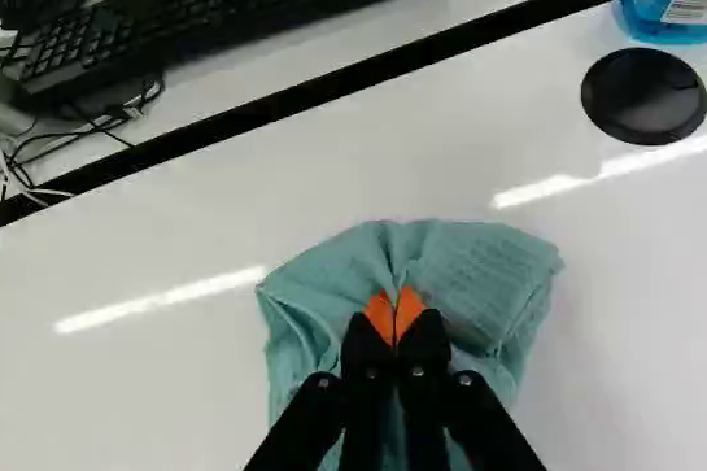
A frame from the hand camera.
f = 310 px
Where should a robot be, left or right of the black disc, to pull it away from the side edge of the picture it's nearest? left
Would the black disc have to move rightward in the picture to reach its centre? no
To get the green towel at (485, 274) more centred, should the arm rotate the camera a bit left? no
